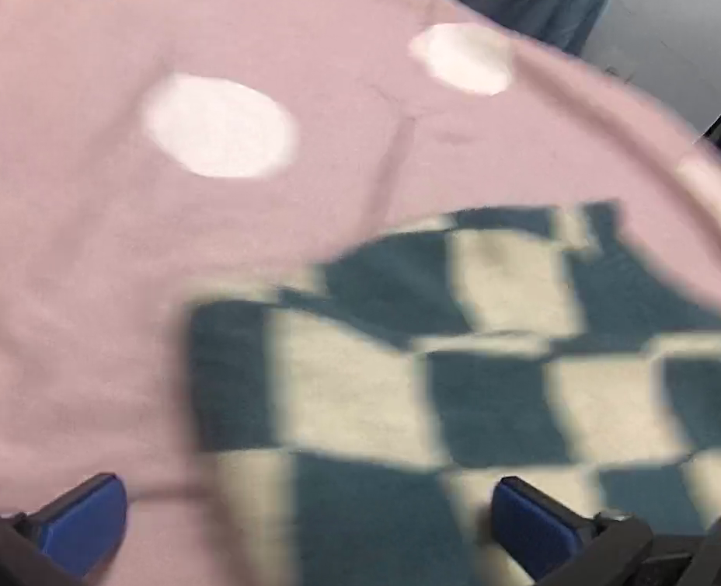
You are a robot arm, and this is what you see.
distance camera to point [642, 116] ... 38.5 cm
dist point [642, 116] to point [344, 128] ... 25.5 cm
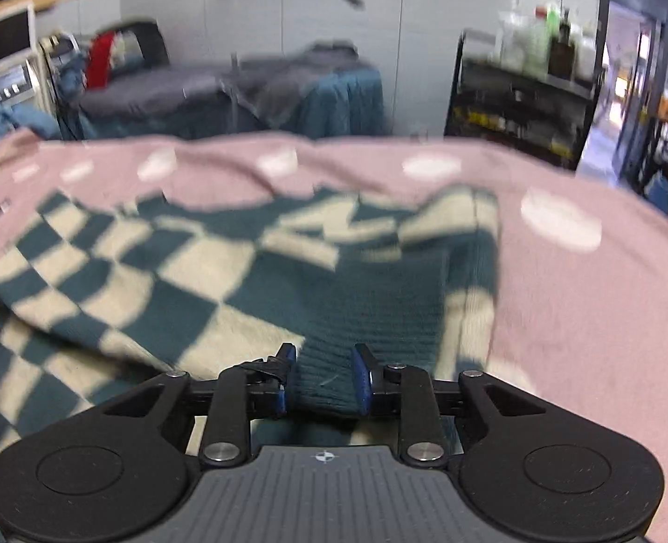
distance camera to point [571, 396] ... 12.0 cm
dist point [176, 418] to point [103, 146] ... 72.6 cm
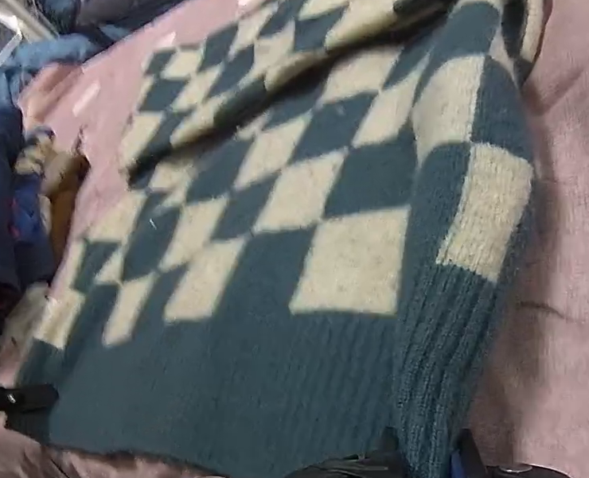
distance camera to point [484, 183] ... 15.1 cm
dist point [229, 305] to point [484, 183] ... 14.4 cm
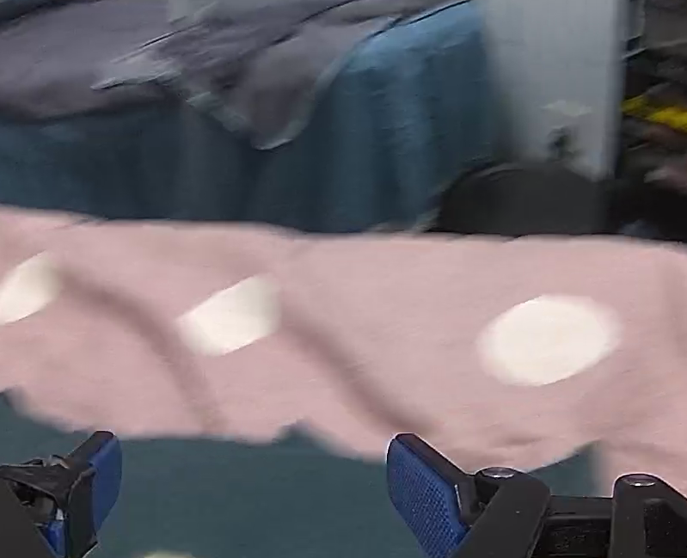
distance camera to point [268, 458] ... 28.2 cm
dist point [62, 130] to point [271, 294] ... 87.1 cm
